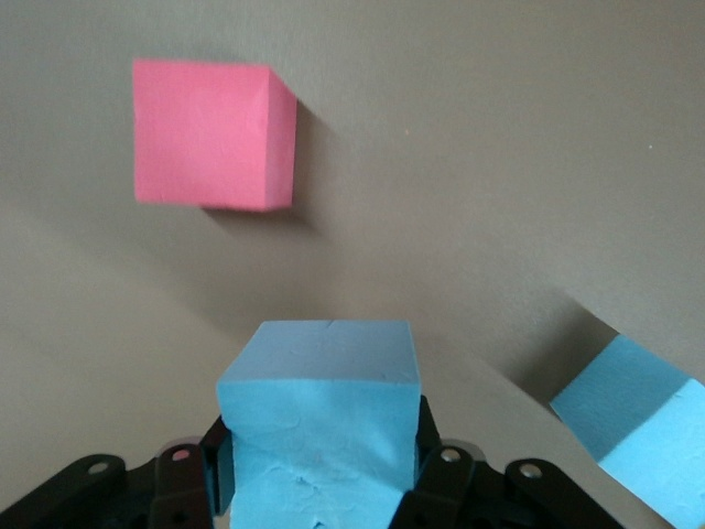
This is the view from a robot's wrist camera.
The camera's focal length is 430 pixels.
- How far does the camera sit from the spot at (475,389)?
A: 52.3 centimeters B: 74.2 centimeters C: 36.9 centimeters D: 26.1 centimeters
- D: 26.1 centimeters
- In terms of depth, which comes first from the camera: the spot at (561,511) or the spot at (58,184)?
A: the spot at (58,184) B: the spot at (561,511)
- B: the spot at (561,511)
- I need to know: is the spot at (78,283) over 10 centimeters from the camera?
A: No B: Yes
- B: Yes
- depth of the spot at (357,231)
A: 46.4 centimeters B: 13.0 centimeters C: 87.6 centimeters D: 24.6 centimeters
- D: 24.6 centimeters
- Kindly provide the distance between the spot at (58,184) and the spot at (357,231).
A: 9.8 centimeters B: 5.4 centimeters C: 17.8 centimeters
- C: 17.8 centimeters
